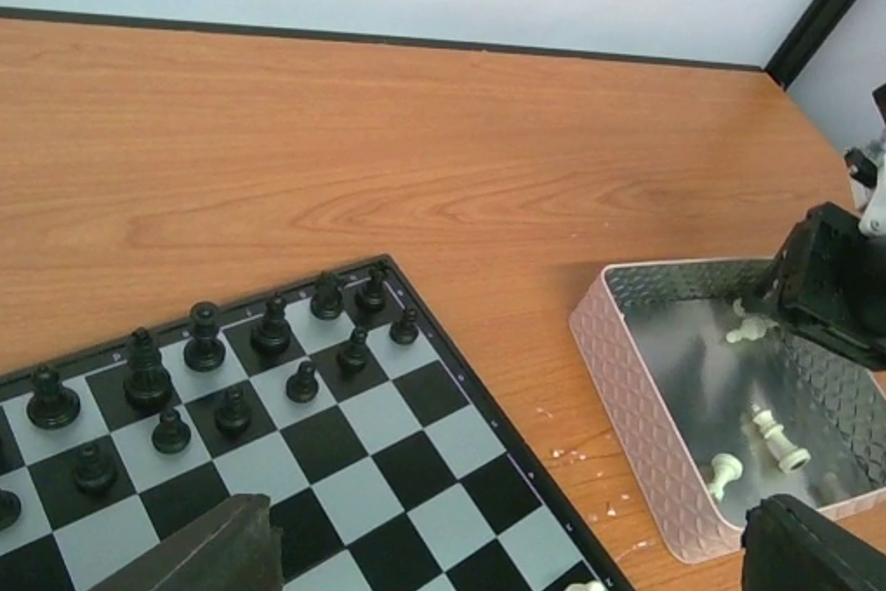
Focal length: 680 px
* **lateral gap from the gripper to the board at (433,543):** 0.04 m to the left
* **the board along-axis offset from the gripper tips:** 0.16 m
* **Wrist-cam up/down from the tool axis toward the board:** down
